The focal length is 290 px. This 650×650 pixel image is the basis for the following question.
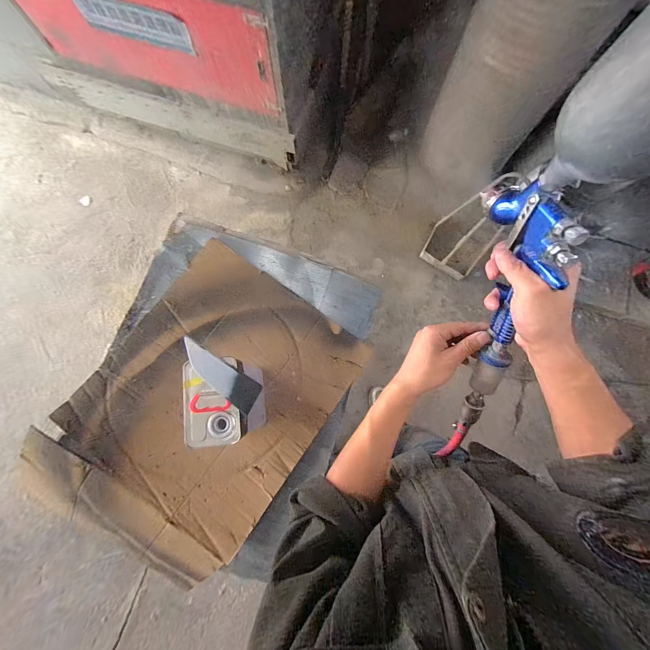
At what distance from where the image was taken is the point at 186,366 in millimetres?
578

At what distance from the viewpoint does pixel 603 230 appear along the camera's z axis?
149.2 centimetres

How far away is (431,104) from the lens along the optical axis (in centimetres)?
145.4

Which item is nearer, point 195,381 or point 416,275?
point 195,381

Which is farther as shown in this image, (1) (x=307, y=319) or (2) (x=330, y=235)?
(2) (x=330, y=235)

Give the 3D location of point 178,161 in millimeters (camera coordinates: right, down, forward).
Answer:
(-868, -974, 1693)

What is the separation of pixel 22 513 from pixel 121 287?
120.8cm

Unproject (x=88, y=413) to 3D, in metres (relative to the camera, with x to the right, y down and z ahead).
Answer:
(-0.653, 0.244, 0.785)

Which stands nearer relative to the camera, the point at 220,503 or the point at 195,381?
the point at 195,381

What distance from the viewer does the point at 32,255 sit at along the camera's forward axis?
1655mm

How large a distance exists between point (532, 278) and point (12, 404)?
2524 millimetres

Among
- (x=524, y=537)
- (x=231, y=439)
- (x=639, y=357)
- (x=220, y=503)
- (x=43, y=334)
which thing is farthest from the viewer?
(x=43, y=334)

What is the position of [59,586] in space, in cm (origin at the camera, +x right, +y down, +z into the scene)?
(-112.1, 110.4, 120.5)

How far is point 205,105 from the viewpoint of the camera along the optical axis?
141.0 centimetres

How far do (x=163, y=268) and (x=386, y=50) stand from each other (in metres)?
1.538

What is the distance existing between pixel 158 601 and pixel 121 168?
7.478 ft

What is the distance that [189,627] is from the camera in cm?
123.1

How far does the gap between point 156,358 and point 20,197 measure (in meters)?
1.799

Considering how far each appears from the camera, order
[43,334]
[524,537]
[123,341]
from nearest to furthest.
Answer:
[524,537]
[123,341]
[43,334]

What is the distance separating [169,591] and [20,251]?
200.8cm

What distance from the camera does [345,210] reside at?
1669mm

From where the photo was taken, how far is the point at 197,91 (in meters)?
1.351

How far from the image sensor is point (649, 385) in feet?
4.693
